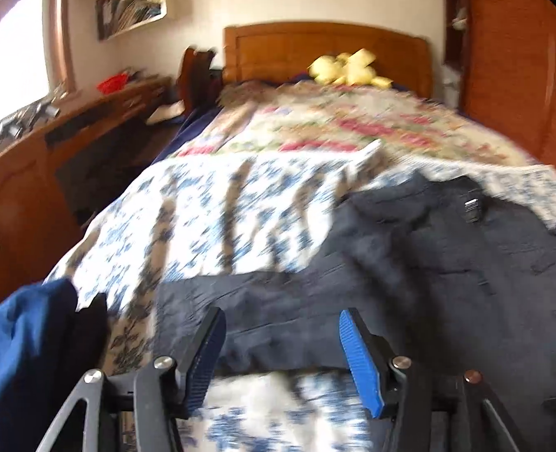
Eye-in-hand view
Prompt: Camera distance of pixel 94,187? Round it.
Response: approx. 0.92 meters

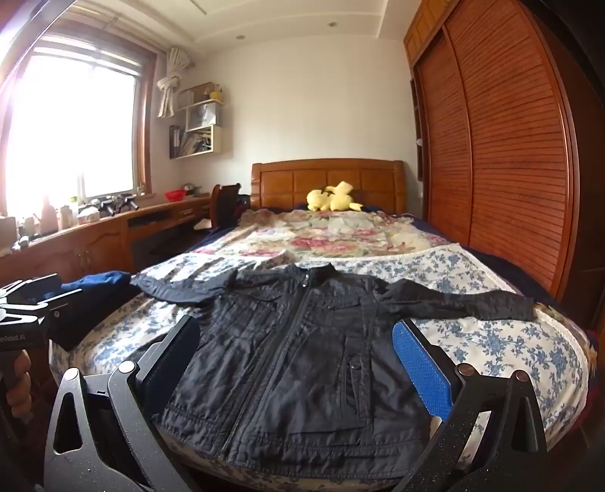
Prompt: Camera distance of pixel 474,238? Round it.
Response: approx. 0.93 meters

